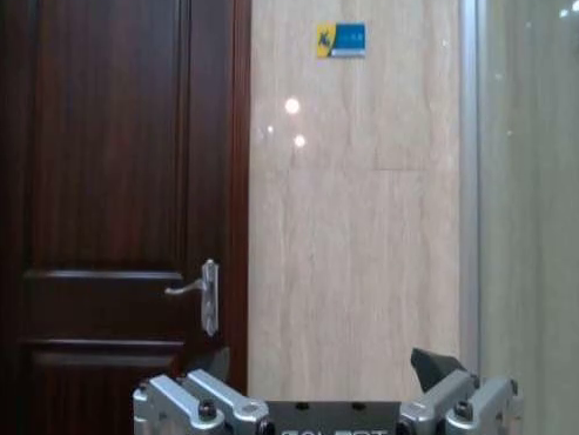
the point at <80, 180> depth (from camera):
106 cm.
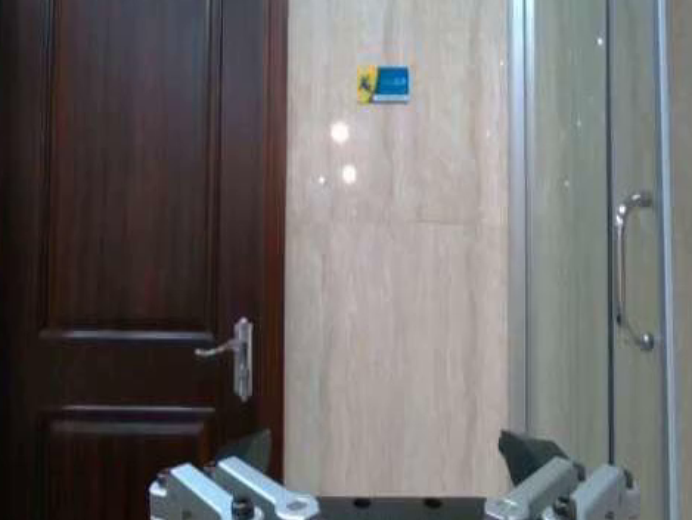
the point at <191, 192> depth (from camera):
121 cm.
